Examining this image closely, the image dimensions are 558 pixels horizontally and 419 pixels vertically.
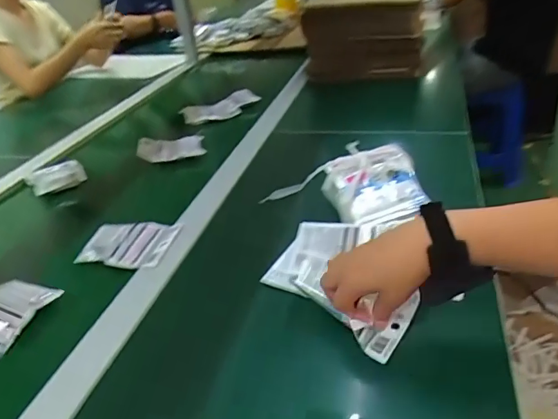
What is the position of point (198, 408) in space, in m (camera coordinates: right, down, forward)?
(-0.104, 0.258, 0.600)

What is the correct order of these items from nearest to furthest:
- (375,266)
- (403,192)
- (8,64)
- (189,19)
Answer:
(375,266), (403,192), (8,64), (189,19)

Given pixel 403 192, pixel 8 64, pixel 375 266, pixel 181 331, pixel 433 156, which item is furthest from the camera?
pixel 8 64

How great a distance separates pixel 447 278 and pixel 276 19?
1.795 m

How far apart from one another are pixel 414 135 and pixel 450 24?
4.134 ft

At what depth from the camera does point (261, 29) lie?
1.790 m

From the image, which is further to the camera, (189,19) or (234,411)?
(189,19)

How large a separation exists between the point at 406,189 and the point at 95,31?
3.321ft

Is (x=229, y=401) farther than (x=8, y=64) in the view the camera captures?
No

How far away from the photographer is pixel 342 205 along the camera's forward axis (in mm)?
634

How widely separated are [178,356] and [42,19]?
1333 mm

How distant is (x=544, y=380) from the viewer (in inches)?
38.61

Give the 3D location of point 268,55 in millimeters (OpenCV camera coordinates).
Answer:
(-40, -576, 1724)

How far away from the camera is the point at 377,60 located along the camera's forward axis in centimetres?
120.8

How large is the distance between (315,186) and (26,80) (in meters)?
0.984

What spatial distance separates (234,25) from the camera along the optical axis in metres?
1.871

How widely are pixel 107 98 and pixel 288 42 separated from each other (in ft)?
2.309

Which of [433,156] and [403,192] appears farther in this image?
[433,156]

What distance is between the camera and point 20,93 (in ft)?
4.301

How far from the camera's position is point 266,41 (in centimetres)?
179.1

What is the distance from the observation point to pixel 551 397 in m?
0.987

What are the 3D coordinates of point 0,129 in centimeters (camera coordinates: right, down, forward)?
(-75.1, -21.6, 124.3)

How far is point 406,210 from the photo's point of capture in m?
0.621
